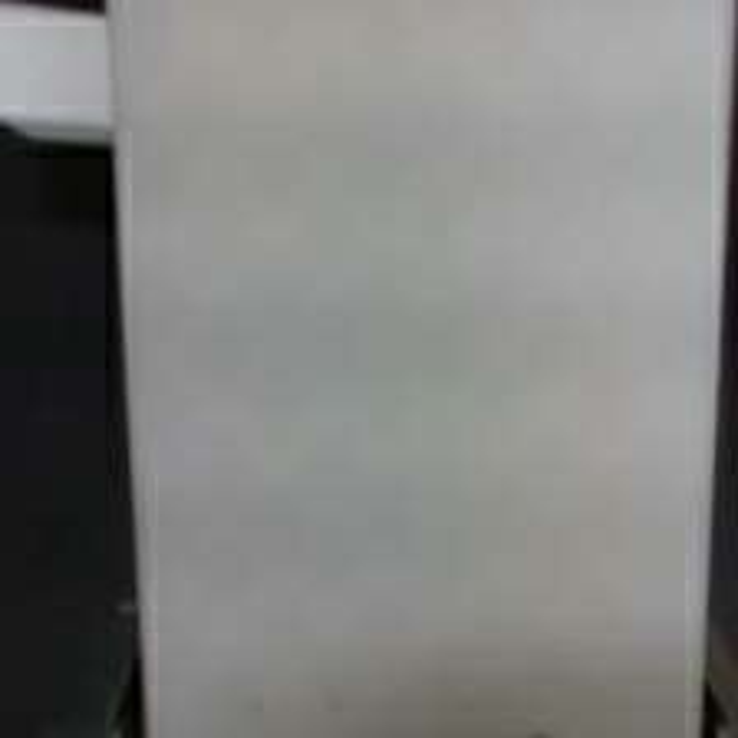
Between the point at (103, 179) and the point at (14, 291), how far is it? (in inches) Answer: 1.6 inches.
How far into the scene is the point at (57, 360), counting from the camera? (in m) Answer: 0.206 meters.
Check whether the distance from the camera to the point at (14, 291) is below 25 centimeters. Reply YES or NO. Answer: YES.
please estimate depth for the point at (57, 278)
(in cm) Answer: 20.4 centimeters.
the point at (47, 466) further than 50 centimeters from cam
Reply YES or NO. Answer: NO.
